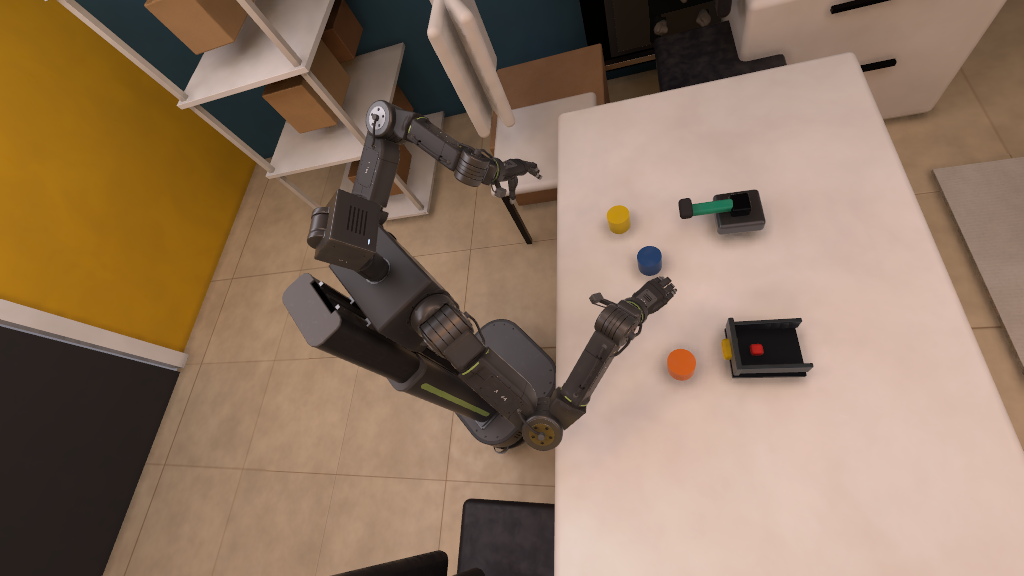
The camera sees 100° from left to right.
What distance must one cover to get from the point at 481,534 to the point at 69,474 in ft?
7.731

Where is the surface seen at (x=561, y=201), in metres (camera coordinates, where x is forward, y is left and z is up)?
(1.484, -0.171, 0.299)

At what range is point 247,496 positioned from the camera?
221.4 centimetres

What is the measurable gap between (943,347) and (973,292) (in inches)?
38.70

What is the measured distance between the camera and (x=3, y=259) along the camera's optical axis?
2.066 m

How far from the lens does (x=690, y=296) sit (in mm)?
1205

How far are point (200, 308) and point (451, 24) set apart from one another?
2661mm

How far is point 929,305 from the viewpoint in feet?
3.342

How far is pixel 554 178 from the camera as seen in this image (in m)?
1.804

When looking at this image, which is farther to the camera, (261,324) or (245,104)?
(245,104)

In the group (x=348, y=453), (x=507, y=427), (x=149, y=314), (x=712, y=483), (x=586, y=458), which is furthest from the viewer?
(x=149, y=314)

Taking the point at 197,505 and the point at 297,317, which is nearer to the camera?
the point at 297,317

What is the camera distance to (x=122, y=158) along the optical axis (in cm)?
258.2

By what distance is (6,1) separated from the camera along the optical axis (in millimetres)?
2156

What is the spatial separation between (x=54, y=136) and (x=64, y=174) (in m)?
0.199

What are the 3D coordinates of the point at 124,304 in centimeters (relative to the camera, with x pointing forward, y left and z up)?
(252.6, 228.4, -9.7)

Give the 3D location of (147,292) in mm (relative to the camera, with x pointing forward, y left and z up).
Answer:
(2647, 2252, -28)

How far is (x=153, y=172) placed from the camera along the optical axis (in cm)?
274.0

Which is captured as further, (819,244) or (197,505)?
(197,505)

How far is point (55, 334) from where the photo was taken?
2185mm

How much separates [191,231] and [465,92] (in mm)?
2478

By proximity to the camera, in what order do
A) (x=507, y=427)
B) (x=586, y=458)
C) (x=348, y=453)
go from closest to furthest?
(x=586, y=458) → (x=507, y=427) → (x=348, y=453)

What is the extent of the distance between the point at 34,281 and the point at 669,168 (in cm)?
304.5
